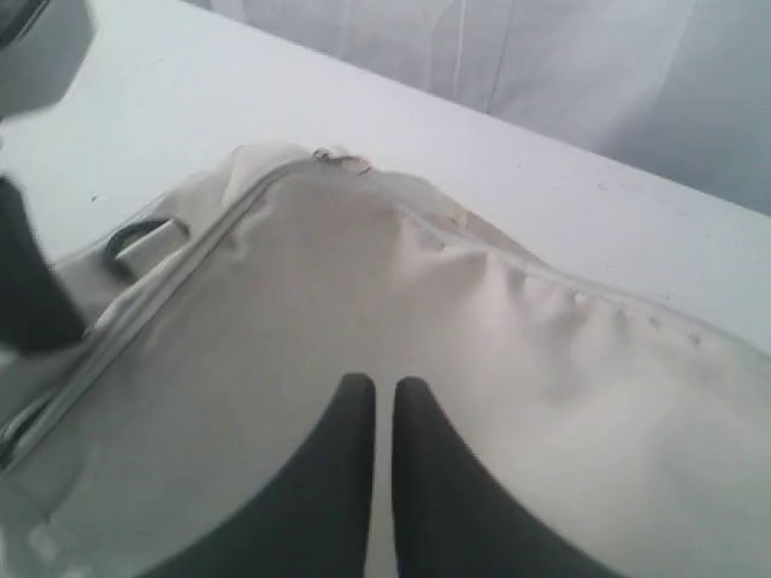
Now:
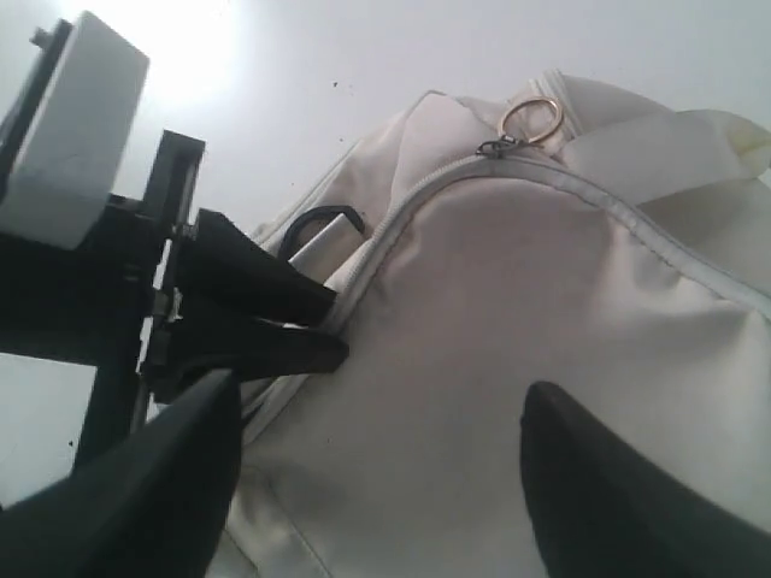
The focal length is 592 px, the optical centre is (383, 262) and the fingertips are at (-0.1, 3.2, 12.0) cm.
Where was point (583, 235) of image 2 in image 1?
[380, 227]
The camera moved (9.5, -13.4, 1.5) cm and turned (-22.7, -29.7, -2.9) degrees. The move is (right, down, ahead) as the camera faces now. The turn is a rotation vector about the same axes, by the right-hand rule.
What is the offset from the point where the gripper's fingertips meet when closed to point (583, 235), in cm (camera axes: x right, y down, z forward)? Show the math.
Same point in image 1: (380, 227)
Lens distortion: small
With the camera's turn undone = (380, 227) rotated by (22.7, 29.7, 2.9) degrees = (753, -52)
Shift in y = -52 - 235 = -287 px
Pixels from centre = -52 - 262 = -314 px
Depth = (focal length · move down - pixels from centre · move ahead) / shift = (592 · (-13.4) - (-314) · 1.5) / (-287) = (-7932.8 - (-471)) / (-287) = -7461.8 / (-287) = 26.0 cm
Right of the camera = (x - centre x) · depth / focal length = (583 - 383) · 26.0 / 592 = 8.8 cm
Down from the camera = (y - centre y) · depth / focal length = (235 - 262) · 26.0 / 592 = -1.2 cm
From the fingertips = (right, down, depth) - fingertips = (8.8, -1.2, 26.0) - (-0.1, 3.2, 12.0) = (8.9, -4.4, 14.0) cm
Would closing now pinch that exact spot? no
